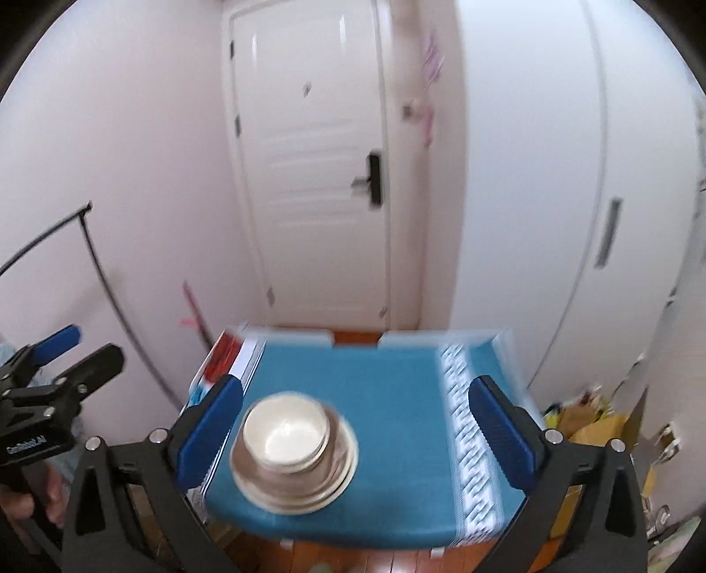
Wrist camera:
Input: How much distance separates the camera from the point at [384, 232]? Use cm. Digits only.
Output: 144
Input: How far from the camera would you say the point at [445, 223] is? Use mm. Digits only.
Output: 788
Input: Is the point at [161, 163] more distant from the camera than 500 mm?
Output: yes
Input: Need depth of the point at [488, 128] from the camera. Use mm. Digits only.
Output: 416
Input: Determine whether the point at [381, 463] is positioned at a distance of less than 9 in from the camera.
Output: no
